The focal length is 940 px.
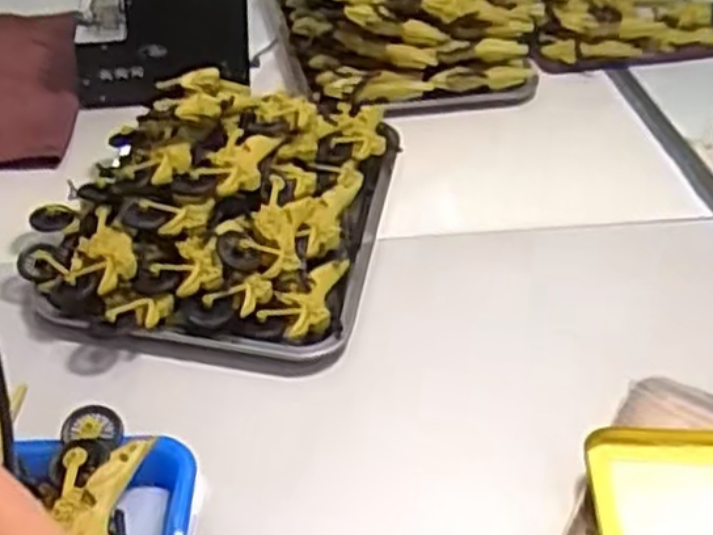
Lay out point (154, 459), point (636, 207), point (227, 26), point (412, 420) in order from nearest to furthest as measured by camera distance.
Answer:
point (154, 459)
point (412, 420)
point (636, 207)
point (227, 26)

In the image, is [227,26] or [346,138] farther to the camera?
[227,26]

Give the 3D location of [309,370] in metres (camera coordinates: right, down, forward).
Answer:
(-0.035, 0.078, 0.711)

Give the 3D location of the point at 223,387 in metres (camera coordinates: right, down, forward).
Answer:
(-0.101, 0.091, 0.710)

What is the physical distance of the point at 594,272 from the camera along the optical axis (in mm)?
805

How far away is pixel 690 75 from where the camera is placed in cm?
111.1

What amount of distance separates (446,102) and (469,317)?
1.030 feet

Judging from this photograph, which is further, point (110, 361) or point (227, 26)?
point (227, 26)

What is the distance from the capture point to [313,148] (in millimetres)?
854

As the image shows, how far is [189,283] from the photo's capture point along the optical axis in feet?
2.340

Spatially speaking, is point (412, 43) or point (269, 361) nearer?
point (269, 361)

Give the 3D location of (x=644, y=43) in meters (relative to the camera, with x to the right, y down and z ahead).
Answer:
(0.313, -0.245, 1.079)

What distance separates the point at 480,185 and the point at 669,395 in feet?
0.951

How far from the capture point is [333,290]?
76.1cm

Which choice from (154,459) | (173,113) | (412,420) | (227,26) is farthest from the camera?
(227,26)

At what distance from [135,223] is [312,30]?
1.195ft

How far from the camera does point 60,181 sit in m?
0.873

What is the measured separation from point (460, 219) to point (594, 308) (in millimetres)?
162

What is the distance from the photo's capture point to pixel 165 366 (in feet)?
2.362

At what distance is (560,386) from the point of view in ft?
2.298

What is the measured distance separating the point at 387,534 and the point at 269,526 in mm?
75

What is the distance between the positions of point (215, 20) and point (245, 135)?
23.5 centimetres

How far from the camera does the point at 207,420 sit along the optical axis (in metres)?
0.684
